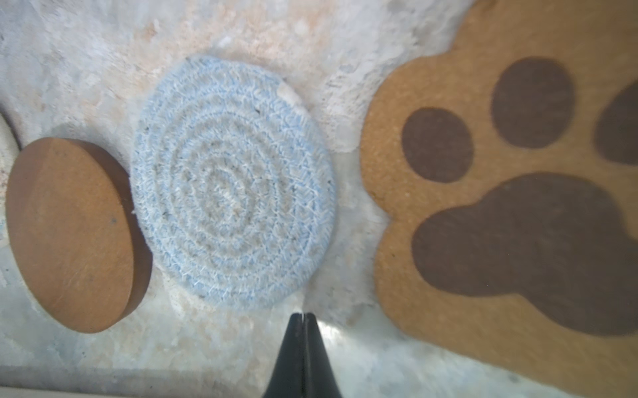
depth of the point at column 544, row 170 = 7 centimetres
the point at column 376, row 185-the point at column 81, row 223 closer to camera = The point at column 376, row 185
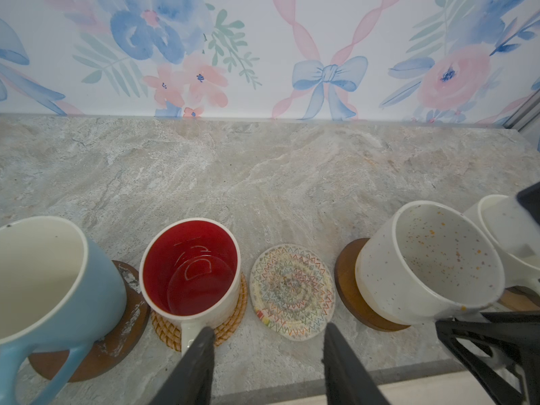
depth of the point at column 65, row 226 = 17 centimetres
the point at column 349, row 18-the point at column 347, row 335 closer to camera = The point at column 347, row 335
